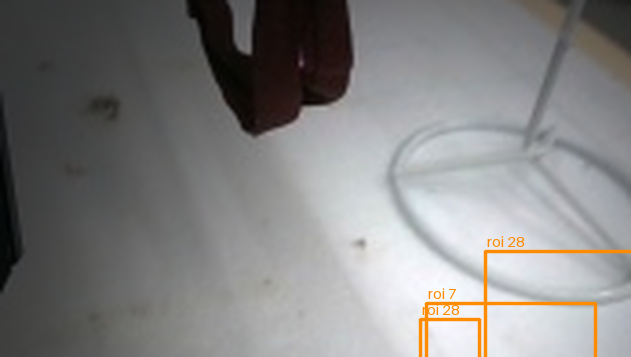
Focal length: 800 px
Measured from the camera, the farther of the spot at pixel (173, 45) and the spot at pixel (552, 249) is the spot at pixel (173, 45).
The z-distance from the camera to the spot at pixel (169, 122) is 16.5 inches.
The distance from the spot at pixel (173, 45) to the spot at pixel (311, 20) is 11.5 inches.
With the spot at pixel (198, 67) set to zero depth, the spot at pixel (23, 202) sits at -4.5 inches.
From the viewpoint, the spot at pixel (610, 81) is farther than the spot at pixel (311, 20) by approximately 12.6 inches.
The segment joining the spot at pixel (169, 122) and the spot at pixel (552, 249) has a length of 8.0 inches.
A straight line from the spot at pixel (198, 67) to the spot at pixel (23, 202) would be 5.9 inches long.
